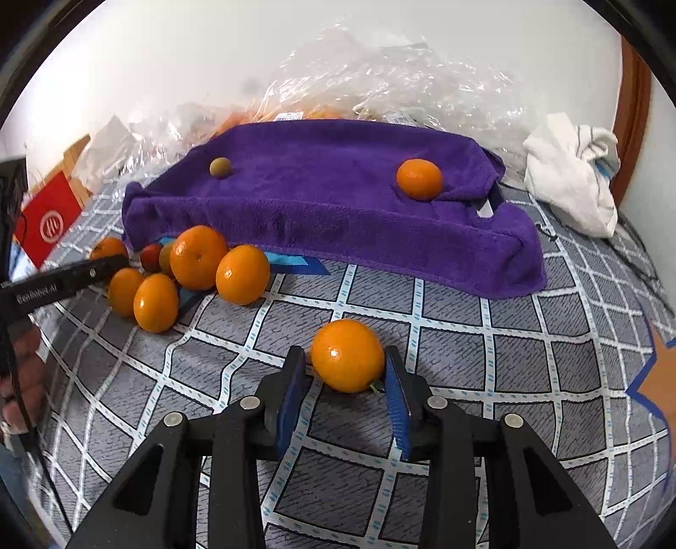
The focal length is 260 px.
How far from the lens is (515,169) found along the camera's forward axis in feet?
0.904

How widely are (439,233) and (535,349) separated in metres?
0.088

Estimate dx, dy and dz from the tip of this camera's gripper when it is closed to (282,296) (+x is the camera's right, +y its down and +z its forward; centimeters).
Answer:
(-3.7, -3.2, 2.2)

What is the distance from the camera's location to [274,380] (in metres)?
0.090

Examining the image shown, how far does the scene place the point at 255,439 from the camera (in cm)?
6.5

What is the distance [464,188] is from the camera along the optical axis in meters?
0.196

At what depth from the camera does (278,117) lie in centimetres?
34.2

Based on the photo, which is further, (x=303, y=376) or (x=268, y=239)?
(x=268, y=239)

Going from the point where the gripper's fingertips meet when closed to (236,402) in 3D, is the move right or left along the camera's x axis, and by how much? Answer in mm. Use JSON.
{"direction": "left", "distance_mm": 36}

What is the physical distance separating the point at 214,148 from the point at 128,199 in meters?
0.137

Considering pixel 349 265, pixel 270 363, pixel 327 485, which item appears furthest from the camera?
pixel 349 265

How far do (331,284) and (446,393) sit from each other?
0.089 meters

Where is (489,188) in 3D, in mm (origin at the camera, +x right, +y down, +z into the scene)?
(122, -83, 181)

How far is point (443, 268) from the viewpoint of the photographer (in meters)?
0.146

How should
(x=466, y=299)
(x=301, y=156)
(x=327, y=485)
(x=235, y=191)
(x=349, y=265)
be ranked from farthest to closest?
(x=301, y=156) → (x=235, y=191) → (x=349, y=265) → (x=466, y=299) → (x=327, y=485)

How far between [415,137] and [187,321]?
0.295 m

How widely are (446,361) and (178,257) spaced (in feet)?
0.534

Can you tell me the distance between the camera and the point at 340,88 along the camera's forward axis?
1.085 feet

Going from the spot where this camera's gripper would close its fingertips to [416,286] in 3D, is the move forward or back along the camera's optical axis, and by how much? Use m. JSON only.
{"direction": "forward", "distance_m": 0.023}

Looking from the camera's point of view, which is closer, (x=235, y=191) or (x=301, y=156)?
(x=235, y=191)

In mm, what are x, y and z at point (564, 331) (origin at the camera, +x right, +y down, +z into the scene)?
(141, 28, 120)

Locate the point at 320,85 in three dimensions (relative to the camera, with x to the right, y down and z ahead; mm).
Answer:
(-38, -332, 331)

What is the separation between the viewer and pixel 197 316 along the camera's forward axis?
143 mm

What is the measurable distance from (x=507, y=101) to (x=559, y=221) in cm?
21.4

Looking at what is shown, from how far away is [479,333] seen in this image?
5.05 inches

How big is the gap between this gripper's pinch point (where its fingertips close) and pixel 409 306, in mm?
47

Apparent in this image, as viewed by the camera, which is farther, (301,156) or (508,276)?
(301,156)
